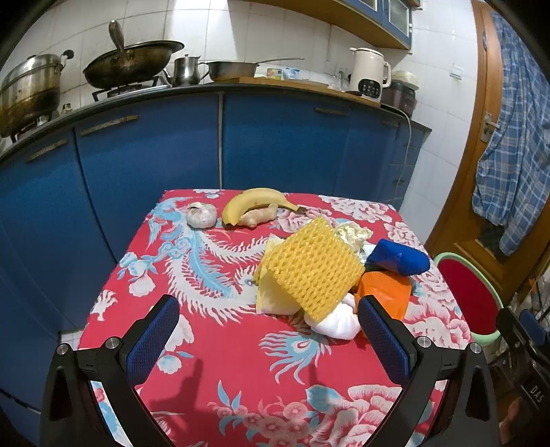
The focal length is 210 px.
Input: I wonder if the white wad seen at (336, 321) is further away from the camera than the banana seen at (255, 204). Yes or no?
Output: no
Input: How far off is the red flowered table seen at (241, 360) from whoever took this picture? Use inches. Just the number.
Output: 7.4
Input: Check whether the distance from the camera to the garlic bulb seen at (201, 214) exceeds 30 inches. Yes or no?
Output: no
